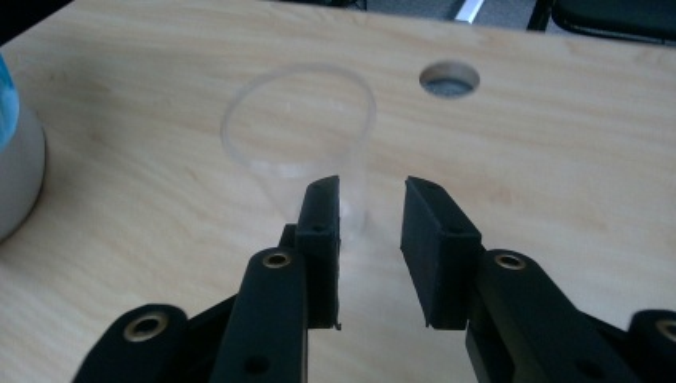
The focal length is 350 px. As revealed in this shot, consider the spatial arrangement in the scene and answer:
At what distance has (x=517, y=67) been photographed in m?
0.29

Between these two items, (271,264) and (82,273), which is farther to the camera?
(82,273)

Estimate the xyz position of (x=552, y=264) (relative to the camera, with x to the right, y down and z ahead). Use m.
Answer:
(0.121, 0.041, 0.194)

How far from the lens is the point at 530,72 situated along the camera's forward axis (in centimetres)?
28.5

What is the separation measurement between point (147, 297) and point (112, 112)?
0.21 metres

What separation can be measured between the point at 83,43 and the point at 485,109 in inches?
18.57

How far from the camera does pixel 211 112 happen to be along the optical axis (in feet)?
1.02

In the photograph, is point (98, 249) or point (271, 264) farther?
point (98, 249)

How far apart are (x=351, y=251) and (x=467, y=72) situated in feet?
0.65

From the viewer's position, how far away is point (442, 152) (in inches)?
9.82

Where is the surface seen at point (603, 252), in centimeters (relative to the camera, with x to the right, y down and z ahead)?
(15.0, 3.5, 19.3)

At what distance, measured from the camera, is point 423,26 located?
34.3 centimetres

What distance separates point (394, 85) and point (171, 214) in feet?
0.68

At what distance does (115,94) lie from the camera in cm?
35.0

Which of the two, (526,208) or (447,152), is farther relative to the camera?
(447,152)

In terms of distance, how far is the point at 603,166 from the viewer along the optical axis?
224 millimetres

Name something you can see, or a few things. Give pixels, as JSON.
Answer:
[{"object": "cup", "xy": [295, 144]}]

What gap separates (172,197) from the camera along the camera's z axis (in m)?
0.26
